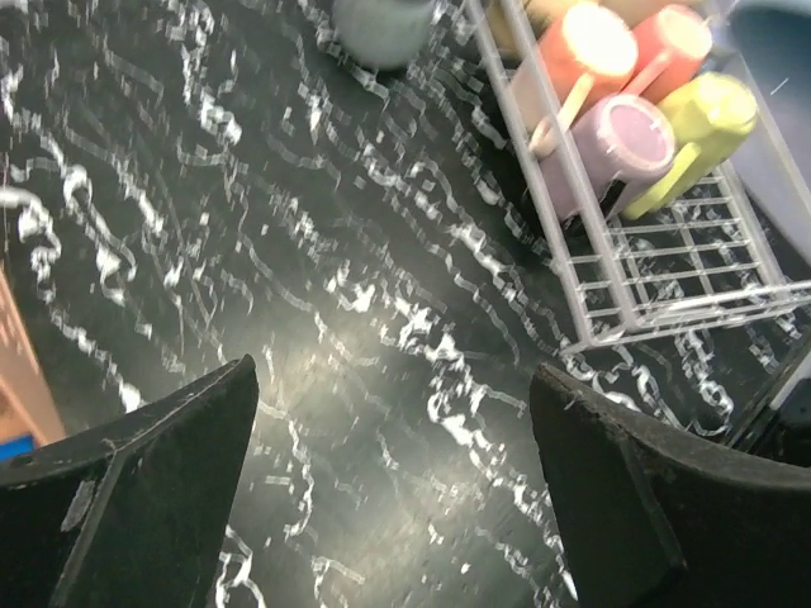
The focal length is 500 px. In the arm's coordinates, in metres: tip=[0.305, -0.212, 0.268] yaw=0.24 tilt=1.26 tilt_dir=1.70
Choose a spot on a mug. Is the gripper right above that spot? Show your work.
Mug: at (711, 113)
Going straight down, the gripper lands at: (288, 449)
Gap right in the picture ≈ 0.301 m
Gap up in the picture ≈ 0.262 m
Picture right, in the arm's axes = (cos(yaw), sin(yaw)) = (cos(0.24), sin(0.24)) = (0.971, 0.238)
Picture up, in the arm's axes = (-sin(yaw), cos(yaw)) = (-0.238, 0.971)
Move = gap right · picture right + gap up · picture up = 0.301 · (0.971, 0.238) + 0.262 · (-0.238, 0.971) = (0.230, 0.326) m
Target = tip + move = (0.305, -0.212) + (0.230, 0.326) = (0.535, 0.114) m
Distance to move = √(0.230² + 0.326²) = 0.399 m
Lined up (within 0.02 m)? 0.399 ≥ 0.02, so no
